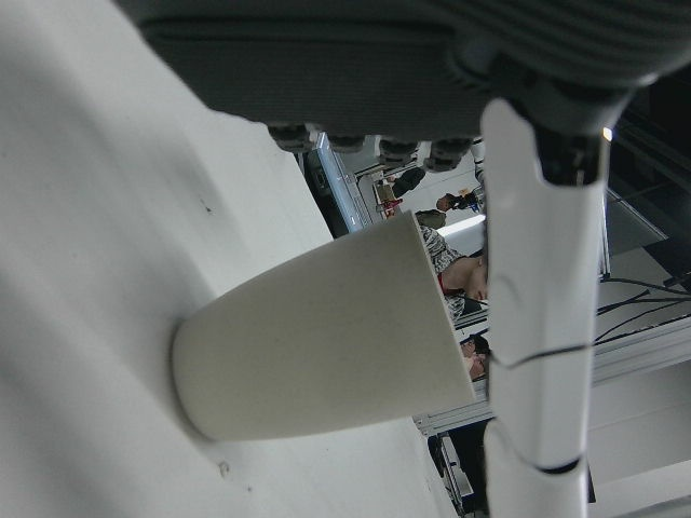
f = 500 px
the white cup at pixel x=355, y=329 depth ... 16.4 centimetres
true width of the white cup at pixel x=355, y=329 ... 6.5 centimetres
